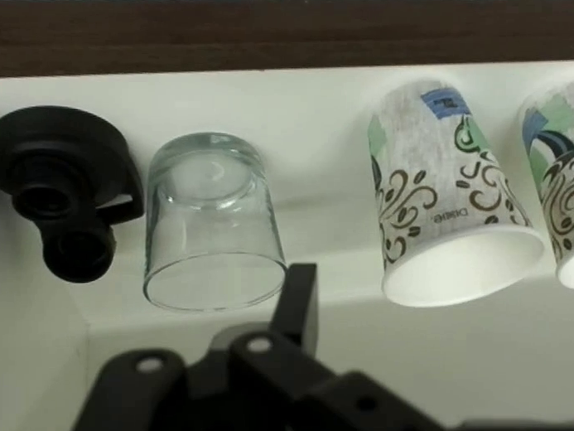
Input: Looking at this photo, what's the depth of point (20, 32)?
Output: around 0.328 metres
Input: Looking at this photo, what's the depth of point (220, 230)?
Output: around 0.339 metres
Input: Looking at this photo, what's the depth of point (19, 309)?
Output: around 0.393 metres
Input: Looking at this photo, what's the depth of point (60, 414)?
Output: around 0.458 metres
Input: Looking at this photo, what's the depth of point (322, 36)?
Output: around 0.343 metres
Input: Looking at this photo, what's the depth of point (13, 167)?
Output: around 0.327 metres
